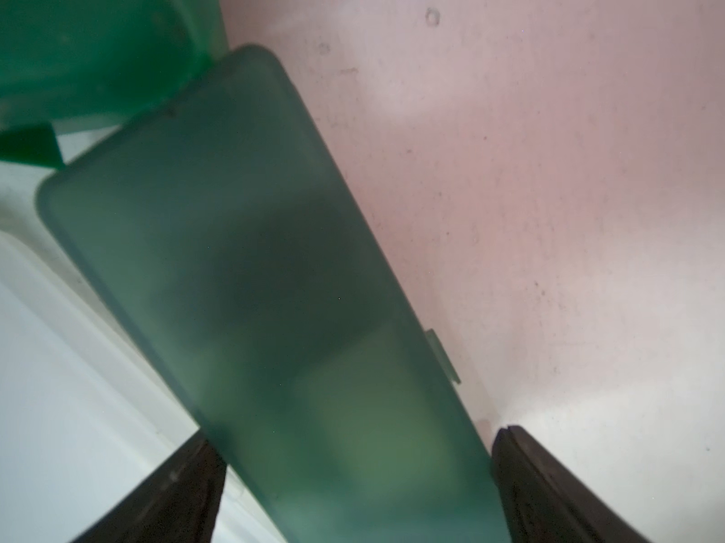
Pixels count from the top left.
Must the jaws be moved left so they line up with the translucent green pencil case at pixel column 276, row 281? yes
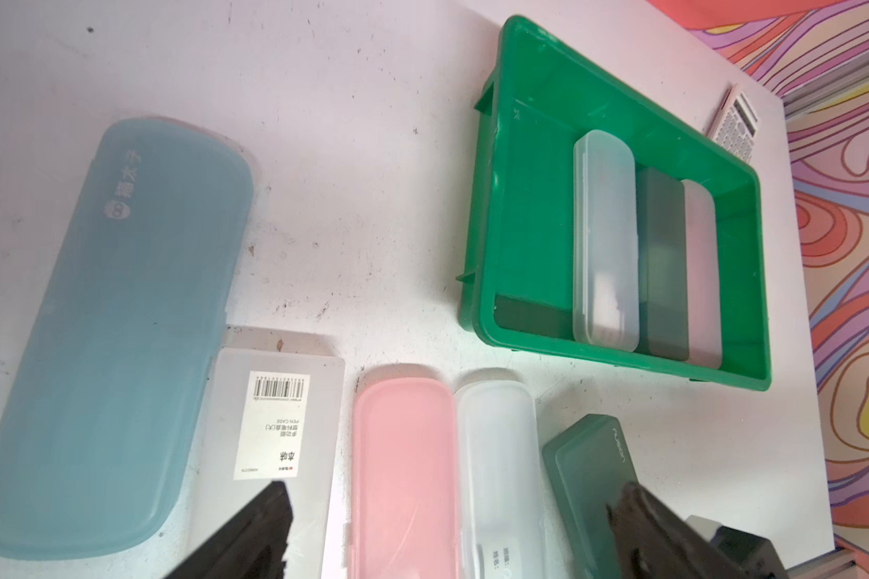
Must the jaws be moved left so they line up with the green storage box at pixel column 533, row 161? no
